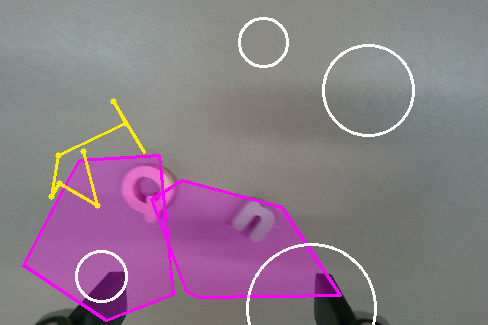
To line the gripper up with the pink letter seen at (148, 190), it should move 0.051m to the left and 0.043m up.
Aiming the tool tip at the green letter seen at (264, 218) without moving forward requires 0.026m to the right and 0.025m up.
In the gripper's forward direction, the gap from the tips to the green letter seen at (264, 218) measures 0.053m.
